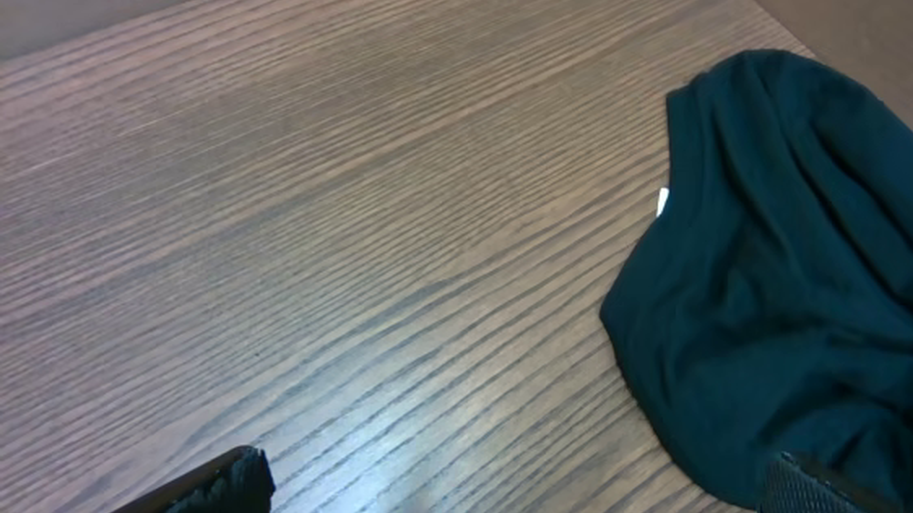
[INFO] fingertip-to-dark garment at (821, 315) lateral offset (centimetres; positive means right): +15.8
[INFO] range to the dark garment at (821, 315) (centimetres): 27.2
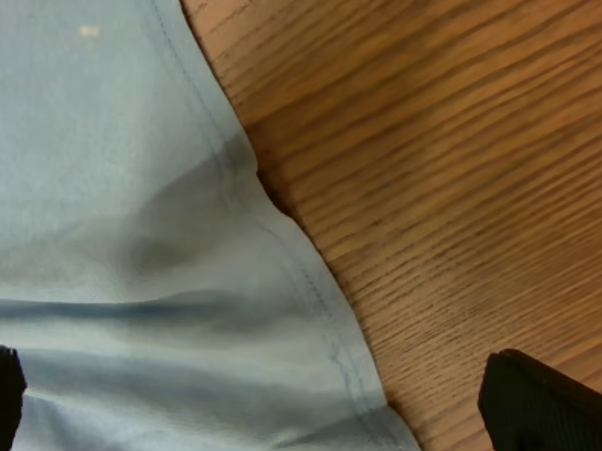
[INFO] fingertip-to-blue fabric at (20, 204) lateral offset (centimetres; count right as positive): -9.7
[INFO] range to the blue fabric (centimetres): 20.5
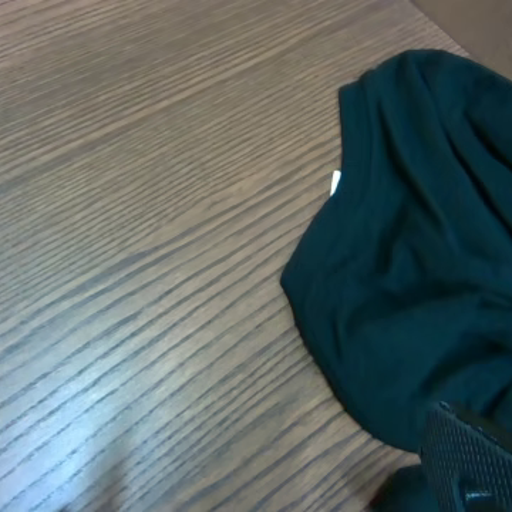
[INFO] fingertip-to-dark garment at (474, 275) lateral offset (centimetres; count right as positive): +15.9
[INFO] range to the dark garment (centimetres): 27.5
